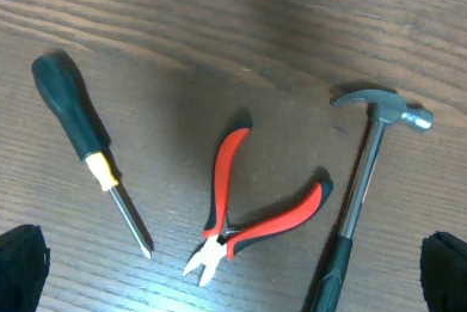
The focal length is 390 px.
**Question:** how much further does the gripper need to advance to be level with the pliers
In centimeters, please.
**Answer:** 11.2

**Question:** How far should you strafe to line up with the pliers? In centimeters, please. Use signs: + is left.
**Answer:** 0.8

